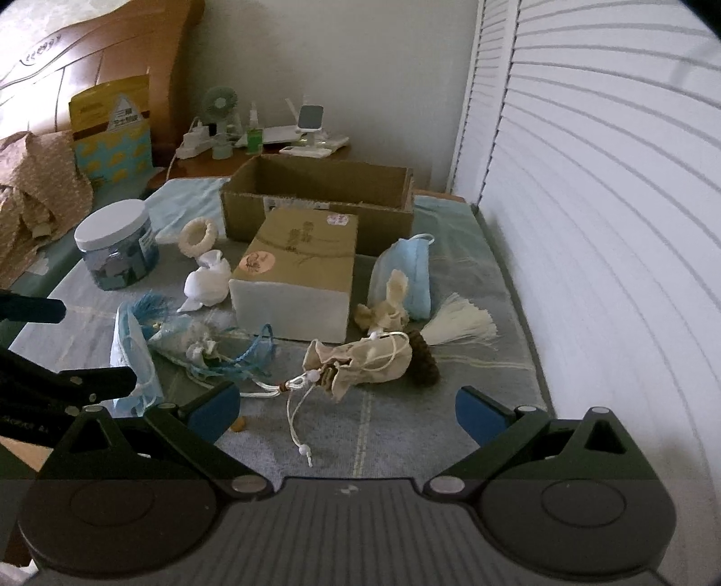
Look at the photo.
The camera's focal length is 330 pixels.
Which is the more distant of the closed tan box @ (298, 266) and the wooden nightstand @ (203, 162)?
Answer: wooden nightstand
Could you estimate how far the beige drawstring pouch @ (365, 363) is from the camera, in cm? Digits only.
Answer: 21.4
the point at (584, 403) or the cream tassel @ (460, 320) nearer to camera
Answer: point at (584, 403)
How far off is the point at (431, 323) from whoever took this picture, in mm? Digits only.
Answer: 290
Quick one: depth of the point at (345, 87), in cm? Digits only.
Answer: 85.5
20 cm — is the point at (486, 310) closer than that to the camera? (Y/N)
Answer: N
